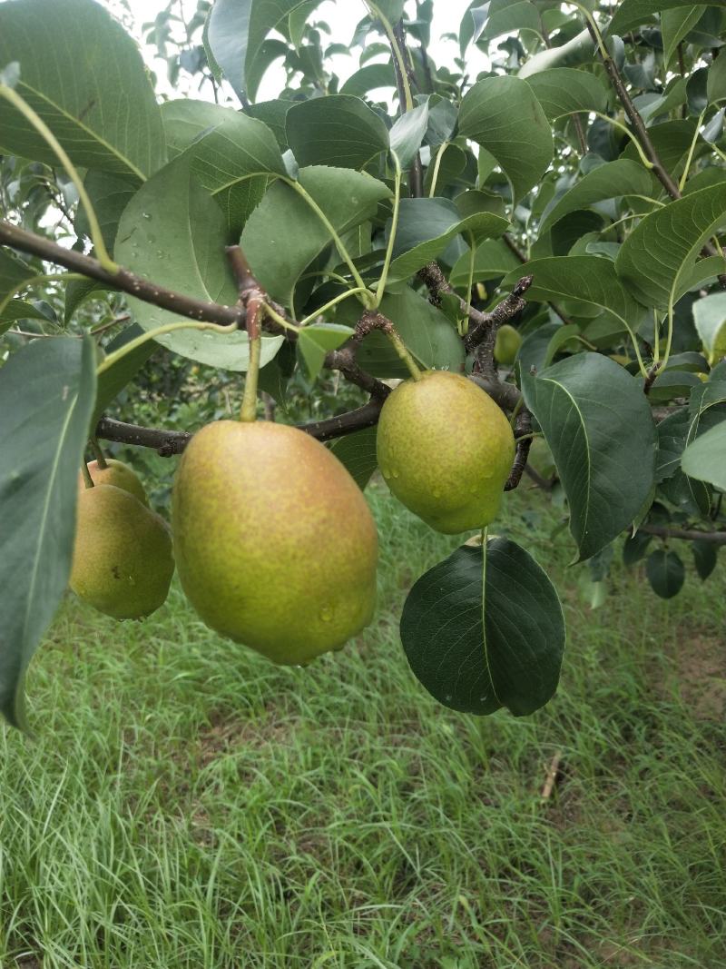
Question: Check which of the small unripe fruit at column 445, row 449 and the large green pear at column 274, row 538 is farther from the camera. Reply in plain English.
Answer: Of the small unripe fruit at column 445, row 449 and the large green pear at column 274, row 538, the camera is farther from the small unripe fruit.

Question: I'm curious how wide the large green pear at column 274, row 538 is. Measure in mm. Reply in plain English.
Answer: A gripper closing on the large green pear at column 274, row 538 needs an opening of about 73 millimetres.

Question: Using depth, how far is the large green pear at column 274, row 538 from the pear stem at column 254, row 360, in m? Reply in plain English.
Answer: The distance from the large green pear at column 274, row 538 to the pear stem at column 254, row 360 is 0.07 metres.

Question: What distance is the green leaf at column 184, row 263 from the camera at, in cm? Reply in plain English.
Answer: Seen from the camera, the green leaf at column 184, row 263 lies at a depth of 50 centimetres.

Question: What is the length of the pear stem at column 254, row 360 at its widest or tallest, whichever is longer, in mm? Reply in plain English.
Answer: The object referred to as the pear stem at column 254, row 360 is roughly 48 millimetres long.

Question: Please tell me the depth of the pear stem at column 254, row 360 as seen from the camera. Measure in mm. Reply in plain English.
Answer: The estimated depth of the pear stem at column 254, row 360 from the camera is 438 millimetres.

